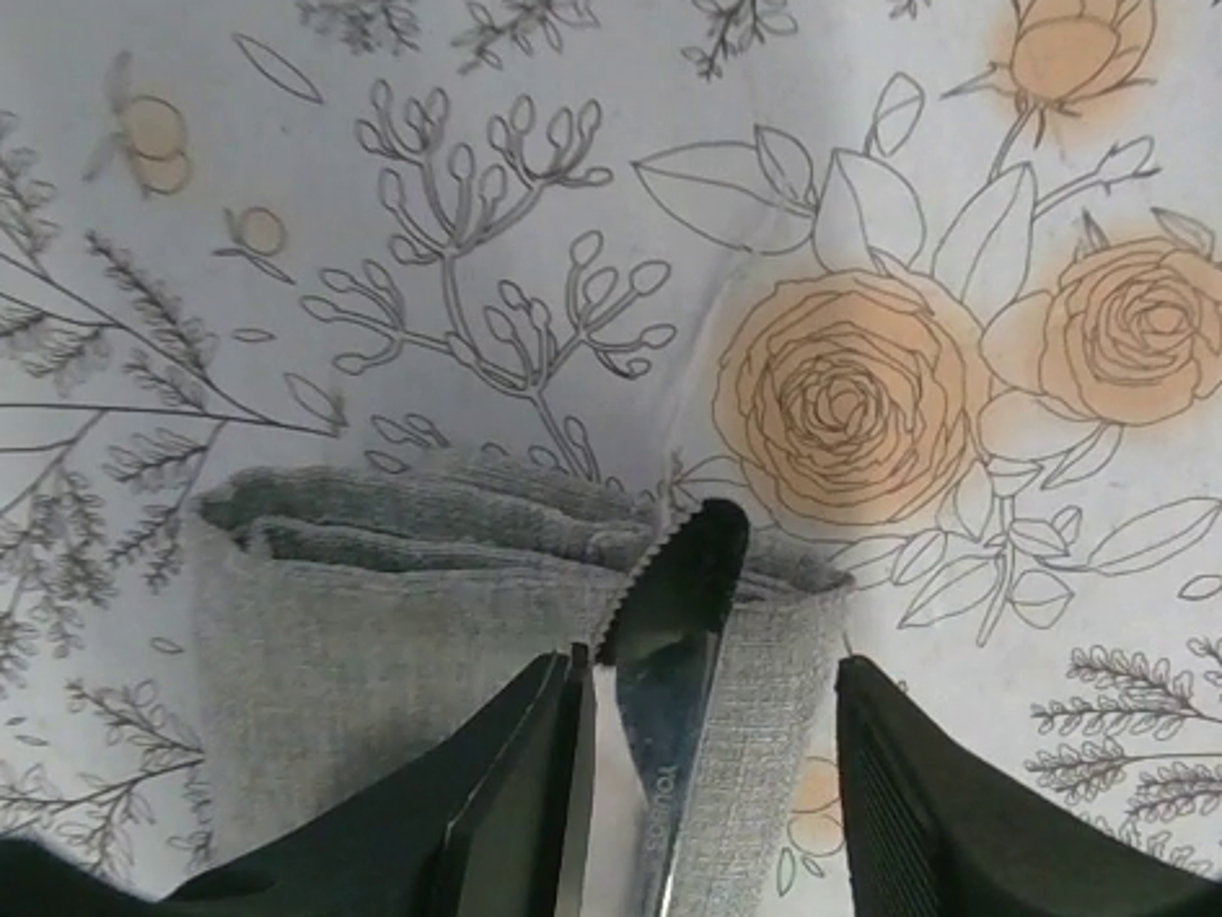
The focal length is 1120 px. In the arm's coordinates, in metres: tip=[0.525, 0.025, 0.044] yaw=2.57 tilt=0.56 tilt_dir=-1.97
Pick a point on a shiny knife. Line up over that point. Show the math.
Shiny knife: pixel (682, 648)
Where the gripper would land: (708, 667)
Gap right in the image ≈ -0.003 m
Gap up in the image ≈ 0.003 m
Image right, in the arm's axes = (cos(yaw), sin(yaw)) = (cos(2.57), sin(2.57)) = (-0.841, 0.541)
Image up, in the arm's axes = (-sin(yaw), cos(yaw)) = (-0.541, -0.841)
Move = gap right × image right + gap up × image up = -0.003 × (-0.841, 0.541) + 0.003 × (-0.541, -0.841) = (0.001, -0.004) m
Target = tip + move = (0.525, 0.025) + (0.001, -0.004) = (0.526, 0.021) m
Length of the move = √(0.001² + (-0.004)²) = 0.004 m
Already lined up (within 0.02 m)? 0.004 < 0.02, so yes
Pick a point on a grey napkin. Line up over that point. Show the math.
Grey napkin: pixel (348, 672)
Where the gripper would land: (708, 667)
Gap right in the image ≈ -0.057 m
Gap up in the image ≈ -0.011 m
Image right, in the arm's axes = (cos(yaw), sin(yaw)) = (cos(2.57), sin(2.57)) = (-0.841, 0.541)
Image up, in the arm's axes = (-sin(yaw), cos(yaw)) = (-0.541, -0.841)
Move = gap right × image right + gap up × image up = -0.057 × (-0.841, 0.541) + (-0.011) × (-0.541, -0.841) = (0.054, -0.022) m
Target = tip + move = (0.525, 0.025) + (0.054, -0.022) = (0.579, 0.003) m
Length of the move = √(0.054² + (-0.022)²) = 0.058 m
Already lined up (within 0.02 m)? 0.058 ≥ 0.02, so no
